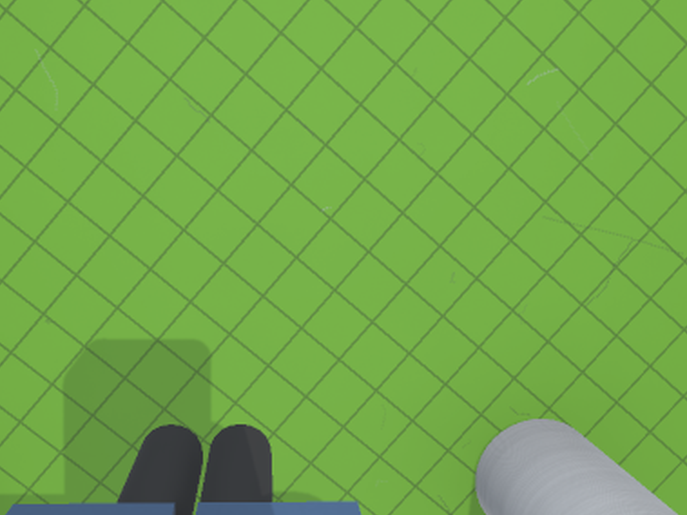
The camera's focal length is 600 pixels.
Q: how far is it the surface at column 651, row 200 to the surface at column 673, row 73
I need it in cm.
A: 3.8 centimetres
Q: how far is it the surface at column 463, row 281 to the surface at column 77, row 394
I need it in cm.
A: 12.1 centimetres
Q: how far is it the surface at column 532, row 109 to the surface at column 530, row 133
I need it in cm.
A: 0.7 centimetres
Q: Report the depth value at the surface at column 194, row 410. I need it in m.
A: 0.180 metres
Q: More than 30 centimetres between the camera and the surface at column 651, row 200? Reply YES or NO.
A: NO
